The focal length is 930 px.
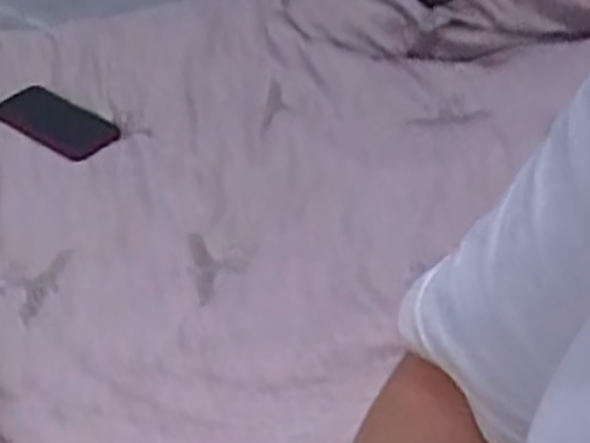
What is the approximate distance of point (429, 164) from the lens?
3.500 ft

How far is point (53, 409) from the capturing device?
0.779 m

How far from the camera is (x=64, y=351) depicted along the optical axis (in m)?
0.845

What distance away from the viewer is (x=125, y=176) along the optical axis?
3.566ft

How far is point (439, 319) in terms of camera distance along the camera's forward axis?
1.276 feet

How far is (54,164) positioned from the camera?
3.594ft

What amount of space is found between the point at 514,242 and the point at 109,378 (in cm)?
54.4

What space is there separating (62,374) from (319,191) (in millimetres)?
352

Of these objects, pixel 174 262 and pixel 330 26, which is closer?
pixel 174 262

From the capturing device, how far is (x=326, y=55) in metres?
1.231

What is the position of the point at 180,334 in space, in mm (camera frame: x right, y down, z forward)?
(-106, 105, 865)

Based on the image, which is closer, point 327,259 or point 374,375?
point 374,375

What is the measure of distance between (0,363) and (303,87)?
54.6 centimetres

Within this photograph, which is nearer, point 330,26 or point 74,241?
point 74,241

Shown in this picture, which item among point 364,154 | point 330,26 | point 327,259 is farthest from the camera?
point 330,26

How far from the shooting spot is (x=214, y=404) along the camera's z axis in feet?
2.600

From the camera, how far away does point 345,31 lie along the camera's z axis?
4.121ft

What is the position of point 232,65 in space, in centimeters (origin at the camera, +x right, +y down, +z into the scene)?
(-7.9, -19.7, 117.8)

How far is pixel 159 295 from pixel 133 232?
0.119 m

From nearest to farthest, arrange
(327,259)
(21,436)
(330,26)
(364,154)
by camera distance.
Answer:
(21,436) < (327,259) < (364,154) < (330,26)

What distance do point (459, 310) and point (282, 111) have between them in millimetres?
799

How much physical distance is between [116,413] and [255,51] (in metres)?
0.562

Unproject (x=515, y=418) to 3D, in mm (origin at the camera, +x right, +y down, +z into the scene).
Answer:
(81, 72, 349)
